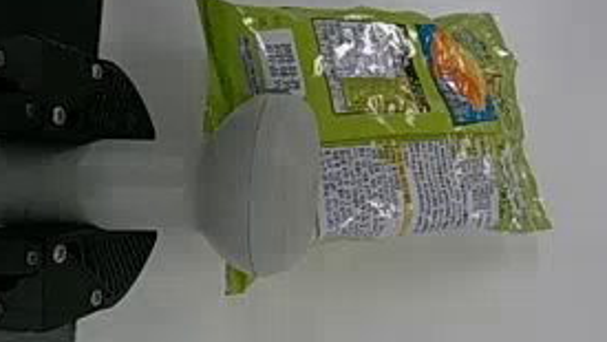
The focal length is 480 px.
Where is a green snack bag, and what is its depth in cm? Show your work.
Pixel: (402, 78)
Endpoints: (368, 8), (378, 238)
Apparent size = sqrt((378 - 368)^2 + (238 - 8)^2) = 230 px
Physical size: about 14.0 cm
Depth = focal length * physical size / apparent size = 480 * 14.0 / 230 = 29.2 cm
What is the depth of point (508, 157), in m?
0.32
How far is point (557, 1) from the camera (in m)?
0.45
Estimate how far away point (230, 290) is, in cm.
24.7
